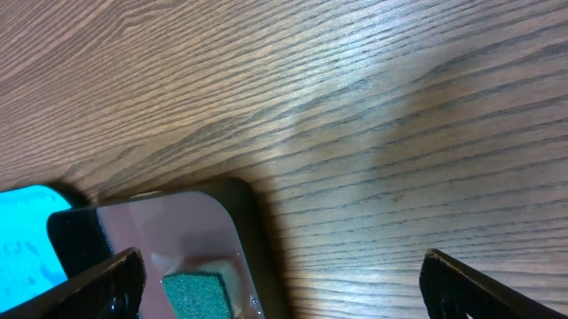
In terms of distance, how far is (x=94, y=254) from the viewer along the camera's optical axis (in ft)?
0.86

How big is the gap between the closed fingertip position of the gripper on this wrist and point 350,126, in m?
0.10

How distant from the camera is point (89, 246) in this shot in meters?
0.26

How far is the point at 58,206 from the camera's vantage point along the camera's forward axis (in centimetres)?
29.0

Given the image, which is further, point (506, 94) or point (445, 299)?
point (506, 94)

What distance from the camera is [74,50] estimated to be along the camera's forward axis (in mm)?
228

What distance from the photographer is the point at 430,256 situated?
0.09 meters

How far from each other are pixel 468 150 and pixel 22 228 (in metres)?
0.44

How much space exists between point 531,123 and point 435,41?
0.06m

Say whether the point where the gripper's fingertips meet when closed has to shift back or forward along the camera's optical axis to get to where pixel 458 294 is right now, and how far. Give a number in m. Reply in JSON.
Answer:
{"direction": "back", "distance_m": 0.019}

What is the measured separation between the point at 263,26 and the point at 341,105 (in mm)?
66

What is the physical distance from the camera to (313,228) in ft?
0.64

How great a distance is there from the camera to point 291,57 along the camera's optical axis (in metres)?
0.17

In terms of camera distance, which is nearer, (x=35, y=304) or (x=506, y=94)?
(x=35, y=304)

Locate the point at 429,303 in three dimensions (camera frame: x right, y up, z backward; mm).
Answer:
(47, -46, -90)

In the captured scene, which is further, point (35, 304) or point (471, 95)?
point (471, 95)

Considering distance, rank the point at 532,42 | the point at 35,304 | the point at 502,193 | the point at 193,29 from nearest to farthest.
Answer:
the point at 35,304
the point at 532,42
the point at 502,193
the point at 193,29

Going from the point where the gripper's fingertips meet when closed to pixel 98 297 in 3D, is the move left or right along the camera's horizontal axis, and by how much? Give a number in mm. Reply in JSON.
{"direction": "left", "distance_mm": 46}

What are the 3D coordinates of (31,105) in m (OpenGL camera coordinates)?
(-0.232, 0.050, -0.265)

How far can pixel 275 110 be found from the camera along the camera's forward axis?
0.18 metres

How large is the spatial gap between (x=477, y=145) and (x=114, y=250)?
30.5cm

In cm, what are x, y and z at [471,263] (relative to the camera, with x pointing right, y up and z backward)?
(11.0, -6.1, -16.6)

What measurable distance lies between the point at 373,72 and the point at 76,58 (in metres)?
0.23

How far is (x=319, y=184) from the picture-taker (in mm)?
185

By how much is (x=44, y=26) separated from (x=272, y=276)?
268mm

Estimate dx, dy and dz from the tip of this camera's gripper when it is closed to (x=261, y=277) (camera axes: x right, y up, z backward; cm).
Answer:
(-1.3, -4.4, -9.5)

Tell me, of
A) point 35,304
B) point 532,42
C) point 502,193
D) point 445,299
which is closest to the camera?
point 35,304
